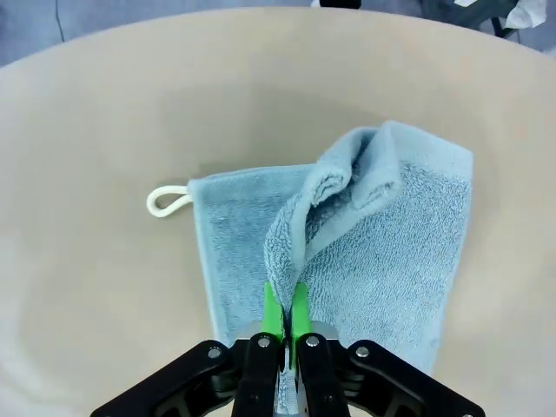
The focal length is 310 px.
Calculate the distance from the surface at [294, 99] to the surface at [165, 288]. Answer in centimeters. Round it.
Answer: Straight line: 16 cm.
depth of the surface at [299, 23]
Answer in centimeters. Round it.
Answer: About 19 cm from the camera.
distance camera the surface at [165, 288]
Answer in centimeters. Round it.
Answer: Close to 22 cm.
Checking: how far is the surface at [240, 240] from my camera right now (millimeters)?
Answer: Roughly 204 mm.
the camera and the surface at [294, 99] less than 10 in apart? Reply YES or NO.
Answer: YES
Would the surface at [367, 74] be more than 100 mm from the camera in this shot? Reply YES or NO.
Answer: YES
